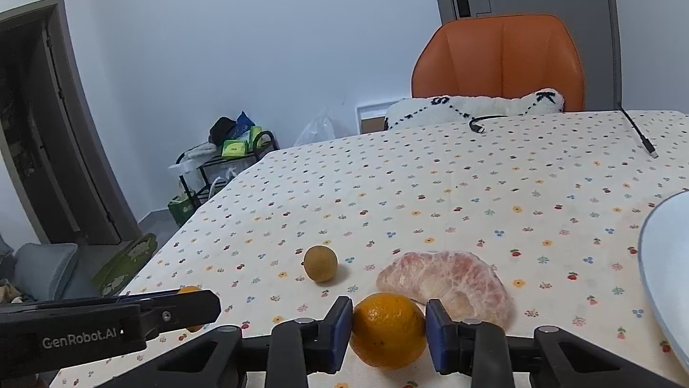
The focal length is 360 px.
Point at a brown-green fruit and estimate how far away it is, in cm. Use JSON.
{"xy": [321, 263], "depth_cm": 25.0}
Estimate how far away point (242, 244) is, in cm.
33.2
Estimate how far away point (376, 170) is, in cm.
42.2
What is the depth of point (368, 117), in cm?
175.9
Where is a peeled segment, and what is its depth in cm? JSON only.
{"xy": [458, 279], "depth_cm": 20.8}
